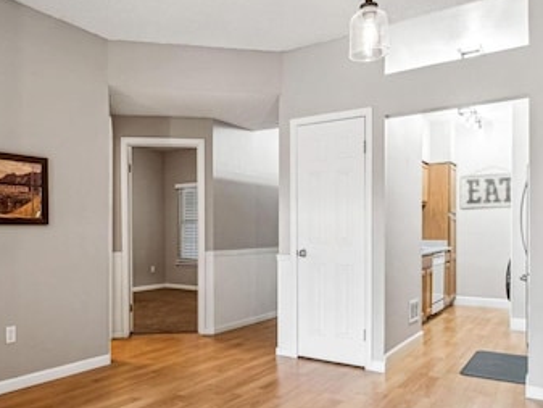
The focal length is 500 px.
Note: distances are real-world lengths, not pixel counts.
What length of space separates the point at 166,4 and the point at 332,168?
6.00ft

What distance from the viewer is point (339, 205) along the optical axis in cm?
436

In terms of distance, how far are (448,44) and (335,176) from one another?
146cm

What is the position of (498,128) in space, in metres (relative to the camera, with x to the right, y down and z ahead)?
(3.27, -1.05, 7.87)

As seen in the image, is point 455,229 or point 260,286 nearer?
point 260,286

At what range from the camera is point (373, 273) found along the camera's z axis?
13.6 ft

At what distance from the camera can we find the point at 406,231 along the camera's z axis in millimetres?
4825

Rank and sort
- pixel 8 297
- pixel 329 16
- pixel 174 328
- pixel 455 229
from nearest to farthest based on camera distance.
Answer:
1. pixel 8 297
2. pixel 329 16
3. pixel 174 328
4. pixel 455 229

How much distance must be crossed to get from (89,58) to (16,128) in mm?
954

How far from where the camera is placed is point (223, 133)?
5.88 meters

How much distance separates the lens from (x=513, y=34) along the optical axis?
4.43 metres

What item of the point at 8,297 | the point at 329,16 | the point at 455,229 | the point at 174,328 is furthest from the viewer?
the point at 455,229

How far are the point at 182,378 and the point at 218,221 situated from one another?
228cm

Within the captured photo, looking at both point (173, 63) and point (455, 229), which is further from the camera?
point (455, 229)

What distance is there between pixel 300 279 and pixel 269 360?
30.4 inches

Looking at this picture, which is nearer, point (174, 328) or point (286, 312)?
point (286, 312)

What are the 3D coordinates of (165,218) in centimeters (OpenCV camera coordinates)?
(-208, 30, 957)

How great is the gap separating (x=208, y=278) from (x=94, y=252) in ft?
5.70

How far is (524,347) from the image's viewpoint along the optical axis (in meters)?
4.93

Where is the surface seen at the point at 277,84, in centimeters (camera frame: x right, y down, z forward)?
(4, -105, 471)

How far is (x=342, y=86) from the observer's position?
440cm

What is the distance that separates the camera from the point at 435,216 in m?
7.38

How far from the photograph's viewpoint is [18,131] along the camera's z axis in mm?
3516
